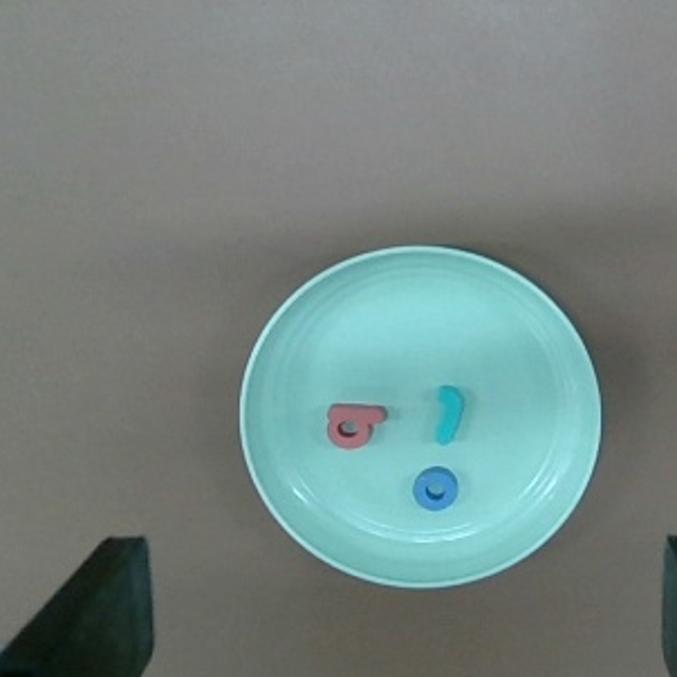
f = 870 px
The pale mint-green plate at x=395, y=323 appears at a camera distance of 0.487 m.
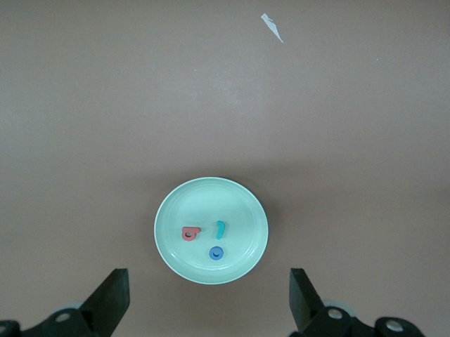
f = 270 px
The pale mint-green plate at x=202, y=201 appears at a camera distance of 0.484 m.
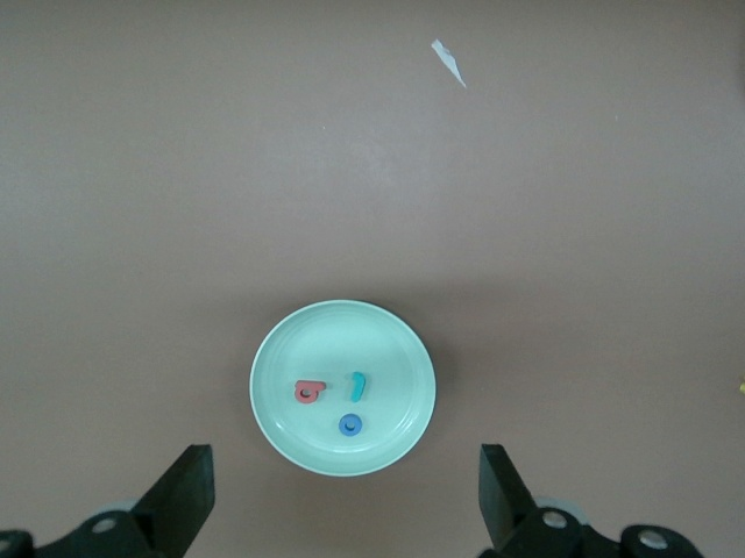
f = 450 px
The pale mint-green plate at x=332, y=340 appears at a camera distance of 0.492 m.
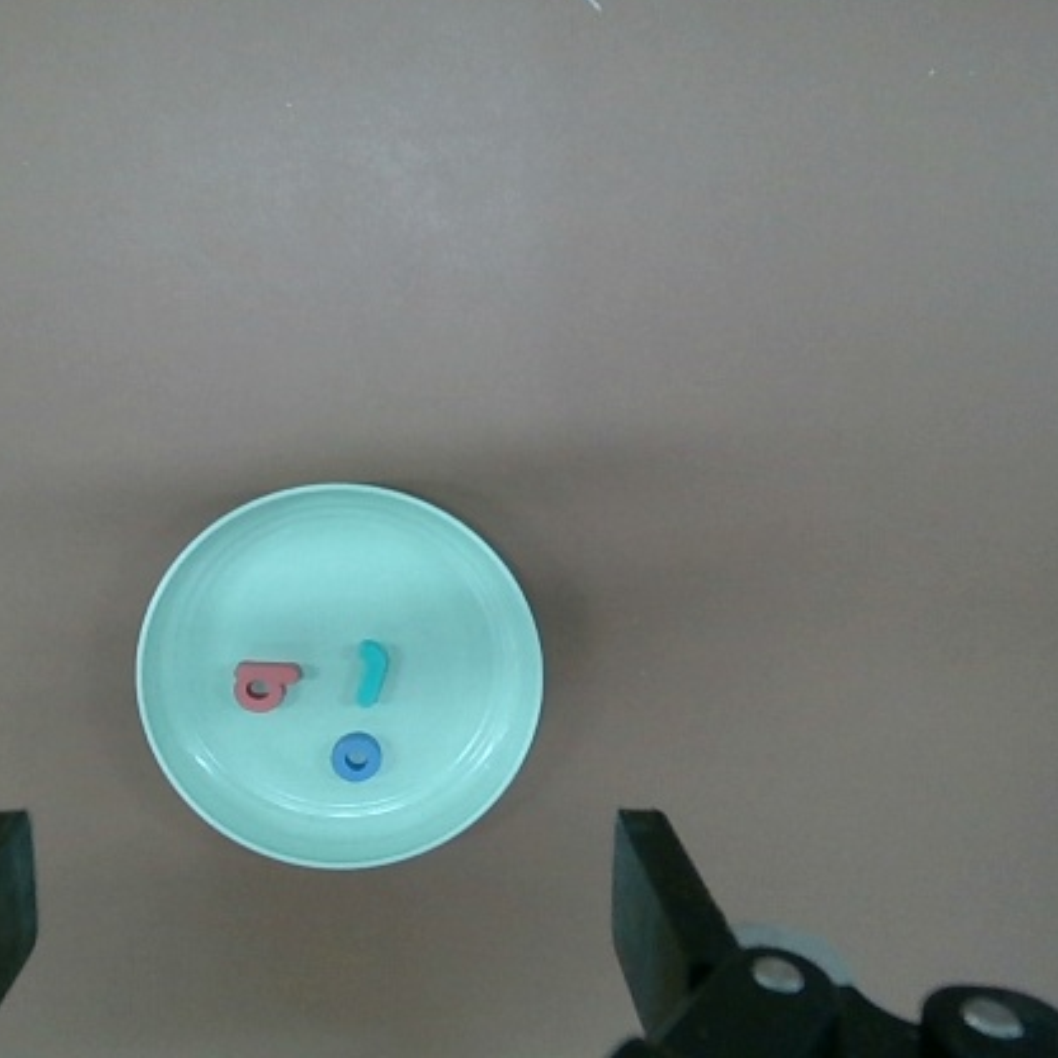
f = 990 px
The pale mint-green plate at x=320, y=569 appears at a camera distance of 0.490 m.
